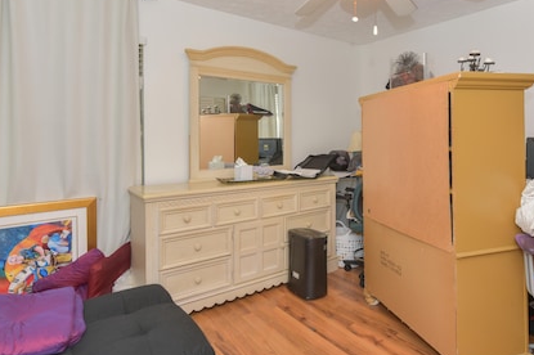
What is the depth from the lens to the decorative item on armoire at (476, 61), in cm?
196.8
